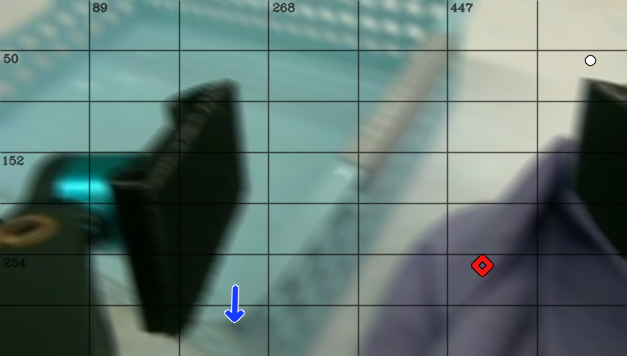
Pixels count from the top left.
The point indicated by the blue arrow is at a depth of fourteen centimetres.
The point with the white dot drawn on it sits thirty centimetres from the camera.
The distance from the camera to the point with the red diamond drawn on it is eighteen centimetres.
